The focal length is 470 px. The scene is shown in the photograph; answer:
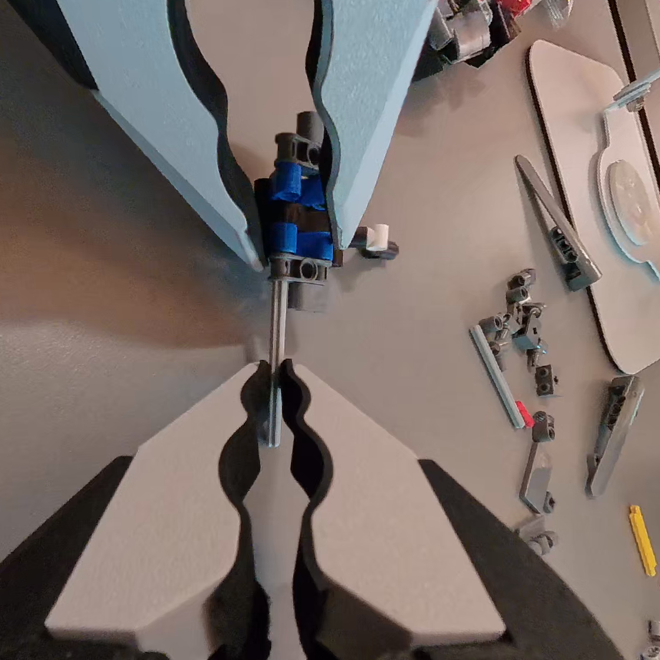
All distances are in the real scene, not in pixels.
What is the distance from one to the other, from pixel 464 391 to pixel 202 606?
182mm

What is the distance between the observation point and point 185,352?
0.458 ft

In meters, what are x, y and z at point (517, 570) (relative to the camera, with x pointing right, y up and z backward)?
(0.028, -0.037, -0.070)

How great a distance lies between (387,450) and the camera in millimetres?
95

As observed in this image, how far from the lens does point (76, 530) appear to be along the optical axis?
6.9cm

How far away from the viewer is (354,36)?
0.105m

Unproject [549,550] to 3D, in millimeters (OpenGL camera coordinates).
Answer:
(102, -106, -221)

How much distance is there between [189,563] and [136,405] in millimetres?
70

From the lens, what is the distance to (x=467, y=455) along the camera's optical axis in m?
0.213

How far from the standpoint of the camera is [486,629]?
0.061 metres

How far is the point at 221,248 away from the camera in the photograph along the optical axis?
0.522ft

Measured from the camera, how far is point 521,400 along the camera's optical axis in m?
0.253

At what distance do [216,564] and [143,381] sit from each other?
0.075 m

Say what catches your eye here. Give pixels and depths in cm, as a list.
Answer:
- white plate-shaped stand (617,211): 36.8 cm
